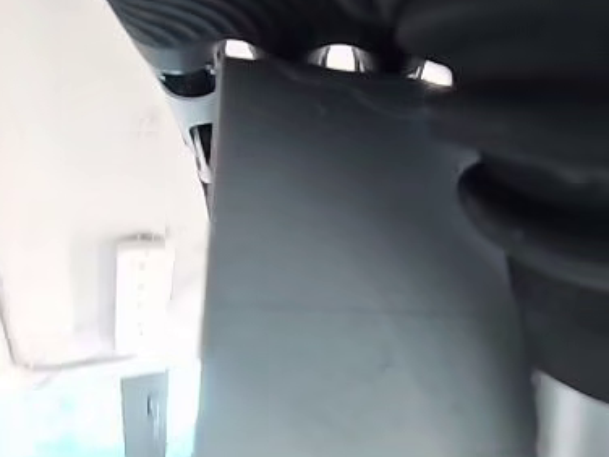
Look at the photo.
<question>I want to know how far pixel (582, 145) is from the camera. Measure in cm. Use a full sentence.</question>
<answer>From where the picture was taken, pixel (582, 145) is about 4.9 cm away.</answer>
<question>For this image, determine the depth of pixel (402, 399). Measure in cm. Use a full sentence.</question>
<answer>The range from the camera to pixel (402, 399) is 7.7 cm.</answer>
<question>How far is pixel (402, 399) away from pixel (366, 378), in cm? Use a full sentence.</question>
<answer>The direct distance between pixel (402, 399) and pixel (366, 378) works out to 0.7 cm.</answer>
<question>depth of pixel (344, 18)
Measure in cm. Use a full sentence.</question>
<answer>From the lens, pixel (344, 18) is about 8.0 cm away.</answer>
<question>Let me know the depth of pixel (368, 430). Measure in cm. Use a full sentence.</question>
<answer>Seen from the camera, pixel (368, 430) lies at a depth of 7.8 cm.</answer>
